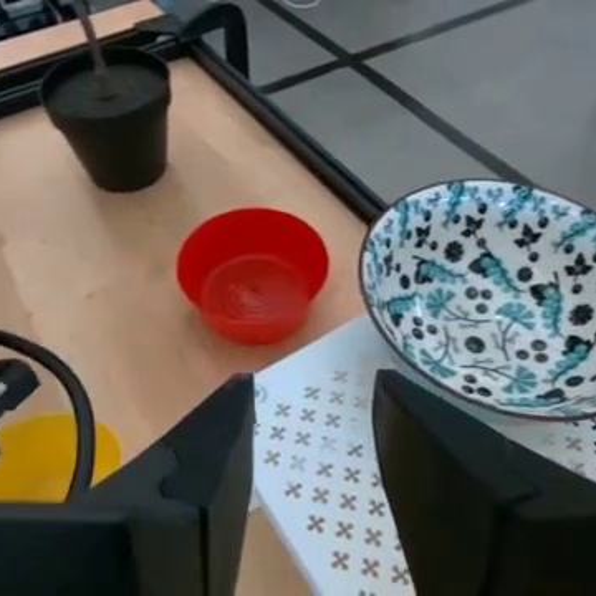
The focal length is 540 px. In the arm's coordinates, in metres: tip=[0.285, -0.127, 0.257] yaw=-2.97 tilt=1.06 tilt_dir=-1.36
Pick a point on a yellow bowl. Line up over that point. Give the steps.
Yellow bowl: at (28, 474)
Going straight down, the gripper lands at: (305, 558)
Offset right in the picture ~ -0.179 m
Offset up in the picture ~ 0.084 m
Picture right, in the arm's axes = (cos(yaw), sin(yaw)) = (cos(-2.97), sin(-2.97)) = (-0.985, -0.171)
Picture up, in the arm's axes = (-sin(yaw), cos(yaw)) = (0.171, -0.985)
Move = offset right * picture right + offset up * picture up = -0.179 * (-0.985, -0.171) + 0.084 * (0.171, -0.985) = (0.191, -0.052) m
Goal = tip + move = (0.285, -0.127) + (0.191, -0.052) = (0.476, -0.179) m
Length of the move = sqrt(0.191**2 + (-0.052)**2) = 0.198 m
Lined up already (within 0.02 m)? 0.198 >= 0.02, so no
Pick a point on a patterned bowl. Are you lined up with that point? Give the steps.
Patterned bowl: at (522, 307)
Going straight down, the gripper lands at: (305, 558)
Offset right in the picture ~ 0.107 m
Offset up in the picture ~ 0.105 m
Picture right, in the arm's axes = (cos(yaw), sin(yaw)) = (cos(-2.97), sin(-2.97)) = (-0.985, -0.171)
Picture up, in the arm's axes = (-sin(yaw), cos(yaw)) = (0.171, -0.985)
Move = offset right * picture right + offset up * picture up = 0.107 * (-0.985, -0.171) + 0.105 * (0.171, -0.985) = (-0.087, -0.122) m
Goal = tip + move = (0.285, -0.127) + (-0.087, -0.122) = (0.198, -0.249) m
Length of the move = sqrt((-0.087)**2 + (-0.122)**2) = 0.150 m
Lined up (within 0.02 m)? 0.150 >= 0.02, so no
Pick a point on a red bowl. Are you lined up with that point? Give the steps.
Red bowl: at (252, 257)
Going straight down, the gripper lands at: (305, 558)
Offset right in the picture ~ -0.032 m
Offset up in the picture ~ 0.276 m
Picture right, in the arm's axes = (cos(yaw), sin(yaw)) = (cos(-2.97), sin(-2.97)) = (-0.985, -0.171)
Picture up, in the arm's axes = (-sin(yaw), cos(yaw)) = (0.171, -0.985)
Move = offset right * picture right + offset up * picture up = -0.032 * (-0.985, -0.171) + 0.276 * (0.171, -0.985) = (0.079, -0.266) m
Goal = tip + move = (0.285, -0.127) + (0.079, -0.266) = (0.364, -0.393) m
Length of the move = sqrt(0.079**2 + (-0.266)**2) = 0.277 m
Lined up (within 0.02 m)? 0.277 >= 0.02, so no
